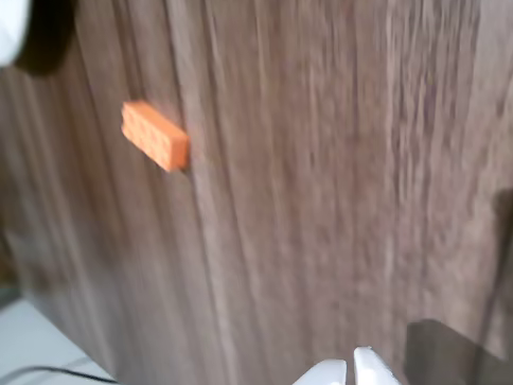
1. Length of the lego block at (155, 137), in m?
0.041
2. Judging by the image, how wide do you think the lego block at (155, 137) is, in m?
0.020
